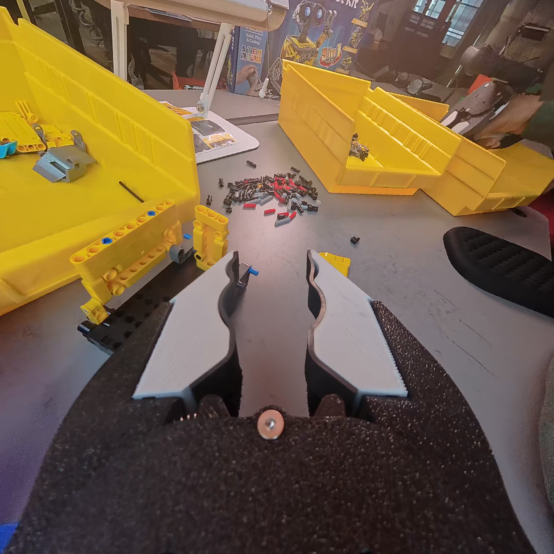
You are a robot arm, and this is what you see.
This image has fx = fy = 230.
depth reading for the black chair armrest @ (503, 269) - 12.1 inches.
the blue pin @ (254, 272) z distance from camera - 7.7 inches.
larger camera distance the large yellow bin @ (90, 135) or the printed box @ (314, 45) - The printed box.
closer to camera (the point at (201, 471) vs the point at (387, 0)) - The point at (201, 471).
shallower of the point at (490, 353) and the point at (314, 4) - The point at (490, 353).
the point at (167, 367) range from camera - 2.7 inches.
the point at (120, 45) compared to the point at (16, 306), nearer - The point at (16, 306).
